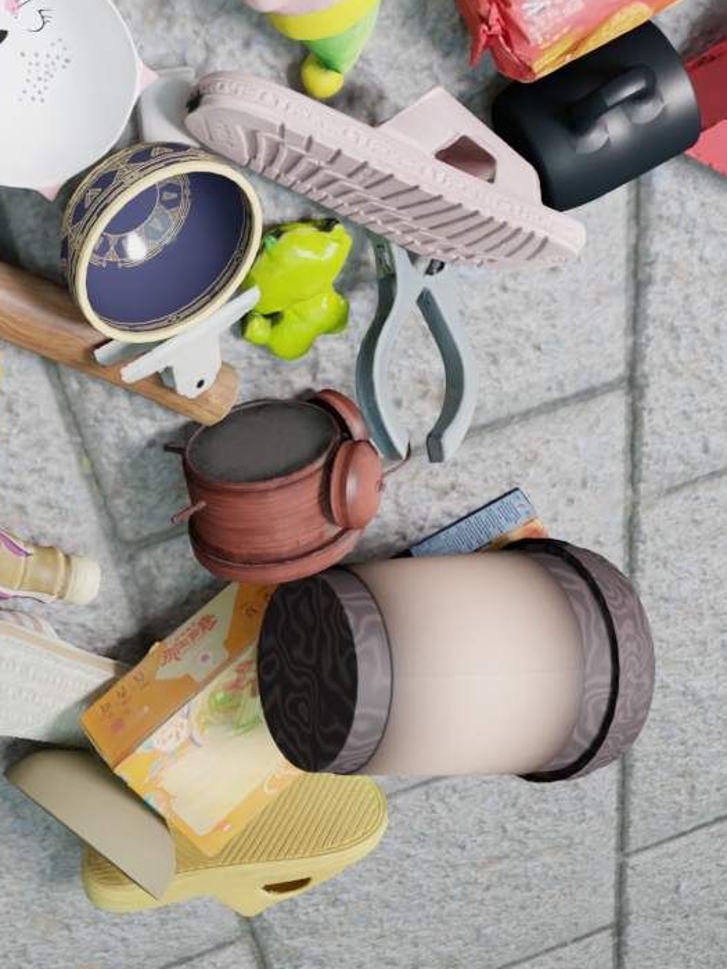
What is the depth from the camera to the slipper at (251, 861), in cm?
107.0
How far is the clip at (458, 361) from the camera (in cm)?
77.4
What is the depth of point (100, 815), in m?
0.93
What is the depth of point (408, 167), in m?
0.68
